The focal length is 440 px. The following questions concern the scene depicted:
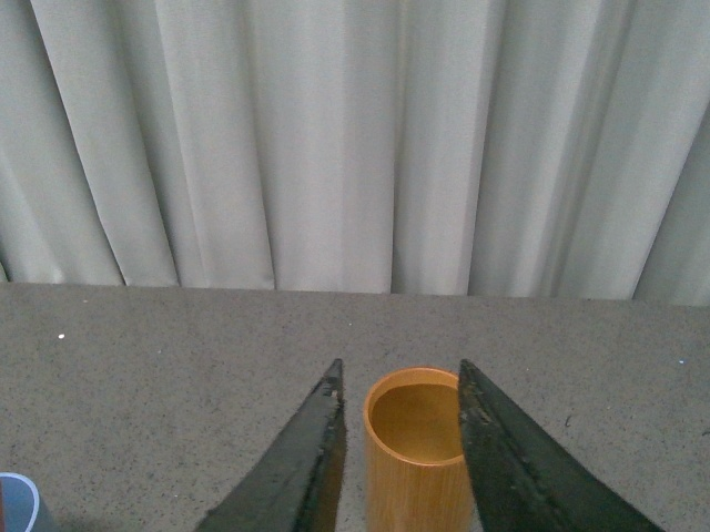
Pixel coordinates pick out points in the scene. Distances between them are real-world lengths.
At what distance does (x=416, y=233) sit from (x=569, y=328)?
9.26 inches

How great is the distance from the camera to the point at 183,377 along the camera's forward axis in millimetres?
489

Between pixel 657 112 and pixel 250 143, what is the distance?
48.7cm

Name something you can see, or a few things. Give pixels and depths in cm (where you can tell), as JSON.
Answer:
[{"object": "blue cup", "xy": [19, 504], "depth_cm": 28.0}, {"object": "holder", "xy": [413, 454]}]

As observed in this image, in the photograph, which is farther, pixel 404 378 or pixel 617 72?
pixel 617 72

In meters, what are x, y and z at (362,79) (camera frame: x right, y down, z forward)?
(0.008, -0.211, 0.483)

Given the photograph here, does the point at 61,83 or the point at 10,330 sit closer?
the point at 61,83

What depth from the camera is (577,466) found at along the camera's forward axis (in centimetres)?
6.7

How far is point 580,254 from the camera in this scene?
25.77 inches

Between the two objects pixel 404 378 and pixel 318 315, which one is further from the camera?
pixel 318 315

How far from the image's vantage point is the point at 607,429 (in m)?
0.426

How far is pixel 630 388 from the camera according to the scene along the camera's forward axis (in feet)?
1.547

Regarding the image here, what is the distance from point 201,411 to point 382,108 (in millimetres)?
385

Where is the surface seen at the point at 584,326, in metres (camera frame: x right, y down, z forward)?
(0.295, 0.071, 0.567)

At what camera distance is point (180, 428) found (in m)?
0.430

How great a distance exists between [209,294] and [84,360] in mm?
175

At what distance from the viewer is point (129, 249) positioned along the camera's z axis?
606 mm

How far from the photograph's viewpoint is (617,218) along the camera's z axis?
0.596m
